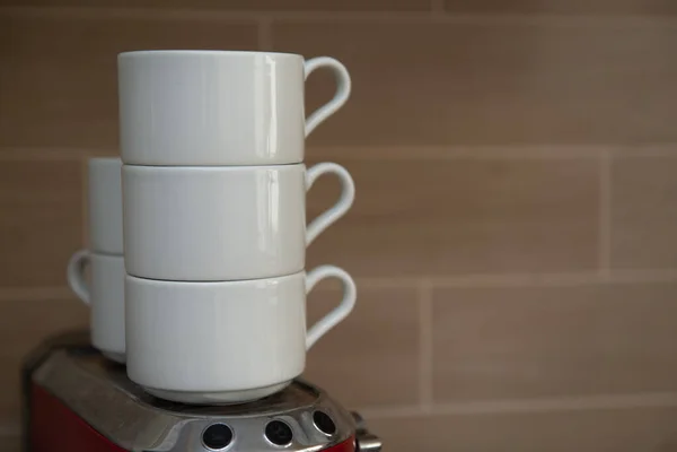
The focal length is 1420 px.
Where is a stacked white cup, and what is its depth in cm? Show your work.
Pixel: (220, 220)
Endpoints: (220, 54), (220, 400)
Apparent size = 400 - 54 = 346 px
Real size: about 15.4 cm
Distance from the camera = focal length * real size / apparent size = 1420 * 15.4 / 346 = 63.2 cm
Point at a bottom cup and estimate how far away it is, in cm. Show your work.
Pixel: (225, 333)
Endpoints: (128, 349), (349, 313)
Apparent size = sqrt((349 - 128)^2 + (349 - 313)^2) = 224 px
Real size: about 10.0 cm
Distance from the camera = focal length * real size / apparent size = 1420 * 10.0 / 224 = 63.4 cm
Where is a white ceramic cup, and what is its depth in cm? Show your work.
Pixel: (219, 107)
Endpoints: (120, 110), (345, 101)
Apparent size = sqrt((345 - 120)^2 + (110 - 101)^2) = 225 px
Real size: about 10.0 cm
Distance from the camera = focal length * real size / apparent size = 1420 * 10.0 / 225 = 63.1 cm
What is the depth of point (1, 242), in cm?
86.9
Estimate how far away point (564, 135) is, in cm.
92.0
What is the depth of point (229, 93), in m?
0.624
